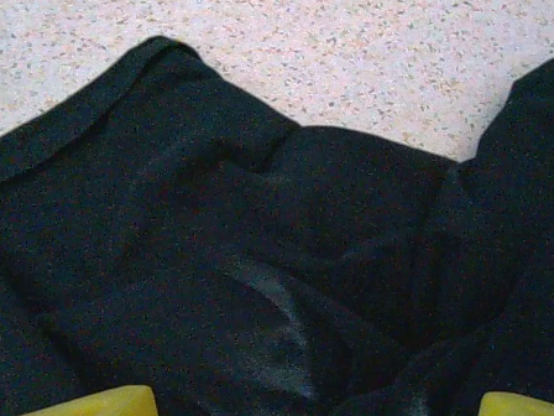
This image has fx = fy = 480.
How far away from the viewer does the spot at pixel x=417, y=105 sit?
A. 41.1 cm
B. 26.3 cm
B.
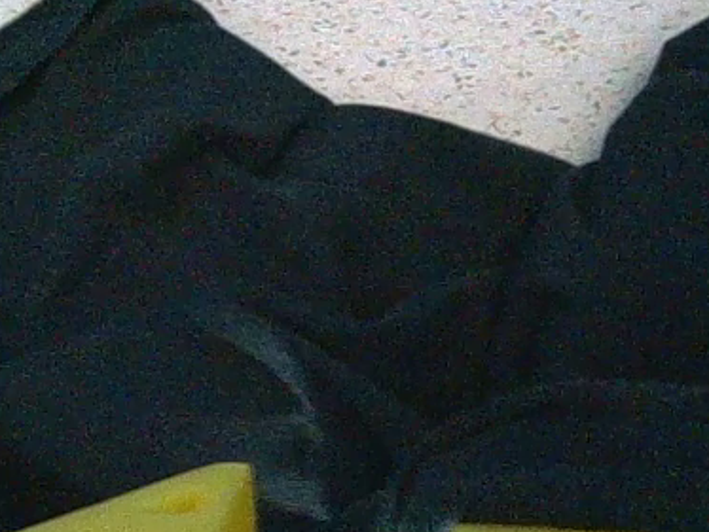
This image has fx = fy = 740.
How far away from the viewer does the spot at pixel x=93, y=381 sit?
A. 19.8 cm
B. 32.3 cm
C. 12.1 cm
A.
